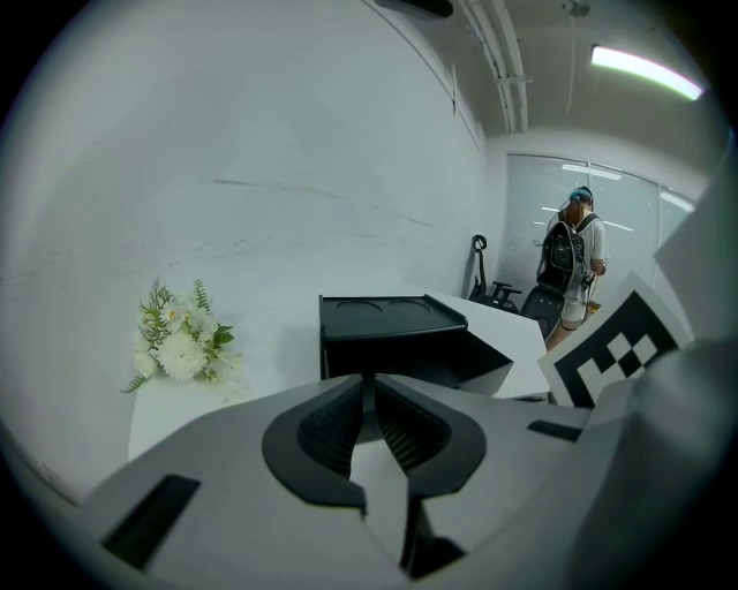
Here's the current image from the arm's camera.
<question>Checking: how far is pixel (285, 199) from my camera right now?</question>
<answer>35.3 cm.</answer>
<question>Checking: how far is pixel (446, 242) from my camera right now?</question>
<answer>114.5 cm.</answer>
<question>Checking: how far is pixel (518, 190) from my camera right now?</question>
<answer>163.0 cm.</answer>
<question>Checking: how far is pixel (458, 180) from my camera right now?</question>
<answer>107.4 cm.</answer>
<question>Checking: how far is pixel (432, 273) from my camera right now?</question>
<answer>108.7 cm.</answer>
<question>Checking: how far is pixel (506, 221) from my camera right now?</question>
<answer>183.0 cm.</answer>
